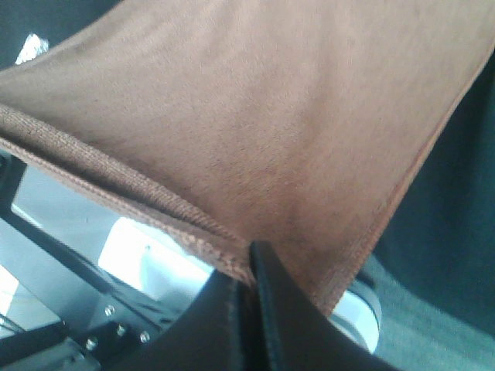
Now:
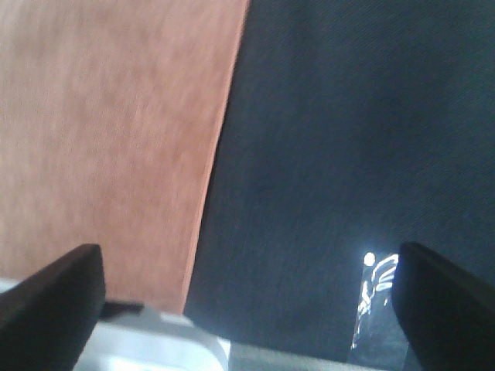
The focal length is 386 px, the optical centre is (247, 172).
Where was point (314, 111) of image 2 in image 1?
out of view
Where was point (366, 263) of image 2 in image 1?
out of view
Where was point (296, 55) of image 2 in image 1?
out of view
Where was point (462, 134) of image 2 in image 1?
out of view
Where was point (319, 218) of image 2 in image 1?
out of view
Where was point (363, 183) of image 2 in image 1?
out of view
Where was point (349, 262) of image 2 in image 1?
out of view
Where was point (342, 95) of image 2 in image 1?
out of view
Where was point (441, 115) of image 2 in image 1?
out of view
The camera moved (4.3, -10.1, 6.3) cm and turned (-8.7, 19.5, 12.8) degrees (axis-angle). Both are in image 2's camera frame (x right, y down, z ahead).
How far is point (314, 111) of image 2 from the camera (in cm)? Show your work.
Match in image 1: out of view, so can't triangulate
Depth ≈ 28.3 cm
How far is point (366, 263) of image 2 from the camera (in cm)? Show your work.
Match in image 1: out of view, so can't triangulate
Depth ≈ 30.1 cm
